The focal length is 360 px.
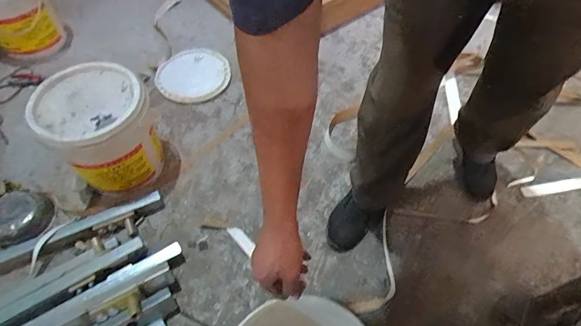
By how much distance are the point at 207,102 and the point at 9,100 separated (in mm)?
719

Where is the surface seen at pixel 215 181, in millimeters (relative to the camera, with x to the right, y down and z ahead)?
(-236, 60, 1147)

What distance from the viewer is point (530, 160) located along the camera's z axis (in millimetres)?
1178

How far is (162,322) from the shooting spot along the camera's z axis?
0.860 m

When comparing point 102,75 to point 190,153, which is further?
point 190,153

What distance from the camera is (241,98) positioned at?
4.436 ft

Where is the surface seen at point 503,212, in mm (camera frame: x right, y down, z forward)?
(640, 149, 1089)

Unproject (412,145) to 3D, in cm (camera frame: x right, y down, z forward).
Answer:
(27.4, -4.0, 81.5)

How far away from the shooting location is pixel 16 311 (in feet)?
2.747

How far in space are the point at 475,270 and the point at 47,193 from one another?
1.248 metres

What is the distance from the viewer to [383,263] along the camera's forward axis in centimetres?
99.5

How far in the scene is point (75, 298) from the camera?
857mm

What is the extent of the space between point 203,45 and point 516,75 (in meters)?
1.192

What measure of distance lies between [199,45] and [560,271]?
4.807ft

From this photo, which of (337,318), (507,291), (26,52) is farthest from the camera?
(26,52)

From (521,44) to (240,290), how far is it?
83.1cm

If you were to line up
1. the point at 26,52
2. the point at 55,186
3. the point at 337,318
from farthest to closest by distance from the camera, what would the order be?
the point at 26,52 → the point at 55,186 → the point at 337,318

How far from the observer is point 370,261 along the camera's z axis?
100.5 cm

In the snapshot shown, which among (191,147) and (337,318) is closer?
(337,318)

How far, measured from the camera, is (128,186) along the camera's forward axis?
1084 millimetres

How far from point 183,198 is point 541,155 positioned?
1.169 m

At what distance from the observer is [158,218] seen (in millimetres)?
1068

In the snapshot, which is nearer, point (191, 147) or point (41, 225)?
point (41, 225)
